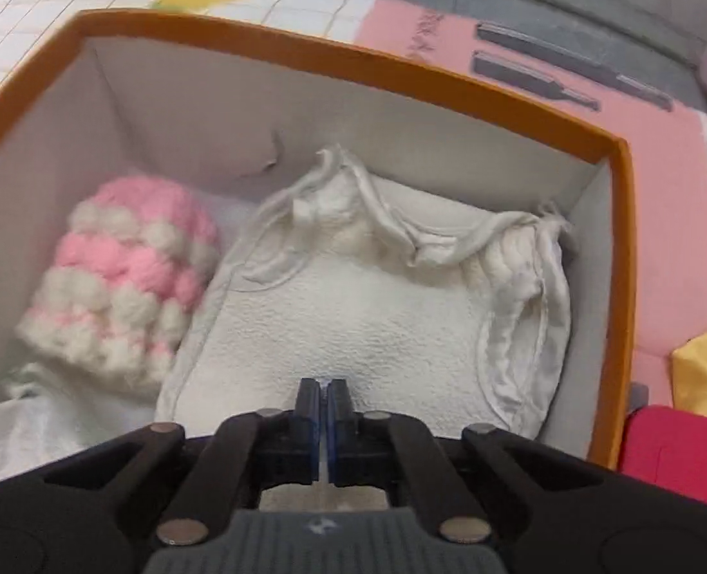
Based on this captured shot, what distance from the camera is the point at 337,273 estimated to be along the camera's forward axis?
146 mm

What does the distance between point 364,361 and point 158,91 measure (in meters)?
0.137

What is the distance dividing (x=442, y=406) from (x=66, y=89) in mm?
176

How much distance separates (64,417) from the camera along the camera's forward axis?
0.533 feet

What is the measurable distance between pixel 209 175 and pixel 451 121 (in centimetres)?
11.6

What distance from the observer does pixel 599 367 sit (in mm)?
113

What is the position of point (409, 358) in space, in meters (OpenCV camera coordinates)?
(0.016, 0.020, 0.135)

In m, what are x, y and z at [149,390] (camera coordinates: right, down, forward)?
(-0.076, 0.039, 0.167)

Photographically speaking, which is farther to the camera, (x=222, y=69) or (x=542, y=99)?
(x=542, y=99)

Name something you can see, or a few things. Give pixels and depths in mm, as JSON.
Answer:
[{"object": "cream fleece garment", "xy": [385, 308], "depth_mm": 141}, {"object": "orange-rimmed box", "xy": [346, 60], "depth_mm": 145}, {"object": "pink-and-white knitted hat", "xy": [127, 282], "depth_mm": 166}]

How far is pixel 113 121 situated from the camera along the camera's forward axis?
190 millimetres

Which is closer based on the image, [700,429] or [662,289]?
[700,429]

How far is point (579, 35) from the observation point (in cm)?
98.0

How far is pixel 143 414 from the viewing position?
17.5 cm

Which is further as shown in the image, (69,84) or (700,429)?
(69,84)

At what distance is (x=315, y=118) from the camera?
0.168 m

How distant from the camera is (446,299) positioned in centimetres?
14.0

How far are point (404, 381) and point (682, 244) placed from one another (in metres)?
0.240
